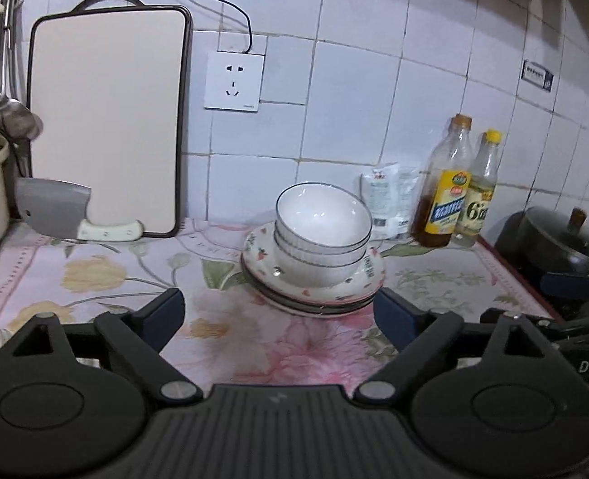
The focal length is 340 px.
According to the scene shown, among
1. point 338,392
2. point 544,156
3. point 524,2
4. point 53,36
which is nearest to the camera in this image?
point 338,392

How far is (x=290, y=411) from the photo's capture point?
0.058 m

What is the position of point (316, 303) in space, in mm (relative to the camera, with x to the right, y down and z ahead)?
(26, 73, 382)

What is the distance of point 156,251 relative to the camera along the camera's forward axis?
0.490 m

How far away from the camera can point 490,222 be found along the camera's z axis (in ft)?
2.375

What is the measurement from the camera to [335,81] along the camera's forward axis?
0.507 metres

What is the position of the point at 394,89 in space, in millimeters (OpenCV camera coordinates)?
(176, -254, 529)

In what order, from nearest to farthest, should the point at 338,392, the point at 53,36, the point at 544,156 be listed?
1. the point at 338,392
2. the point at 53,36
3. the point at 544,156

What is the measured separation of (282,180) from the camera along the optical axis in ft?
1.909

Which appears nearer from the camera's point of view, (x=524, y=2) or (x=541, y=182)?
(x=524, y=2)

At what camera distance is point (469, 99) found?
0.557m

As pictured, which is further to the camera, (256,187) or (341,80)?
(256,187)

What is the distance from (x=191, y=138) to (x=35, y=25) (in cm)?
34.4

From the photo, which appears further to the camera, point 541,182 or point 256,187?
point 541,182

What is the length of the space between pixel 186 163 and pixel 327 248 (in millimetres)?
300

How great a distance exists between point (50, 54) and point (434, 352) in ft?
1.939

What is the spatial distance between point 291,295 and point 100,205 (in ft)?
1.131

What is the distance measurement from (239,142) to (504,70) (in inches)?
21.95

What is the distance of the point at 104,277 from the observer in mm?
416

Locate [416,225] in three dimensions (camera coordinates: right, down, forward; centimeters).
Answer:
(24.6, -2.6, 65.5)

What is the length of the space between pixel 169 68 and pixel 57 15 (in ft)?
0.730

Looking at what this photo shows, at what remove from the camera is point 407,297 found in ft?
1.600

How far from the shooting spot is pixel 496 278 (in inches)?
22.41
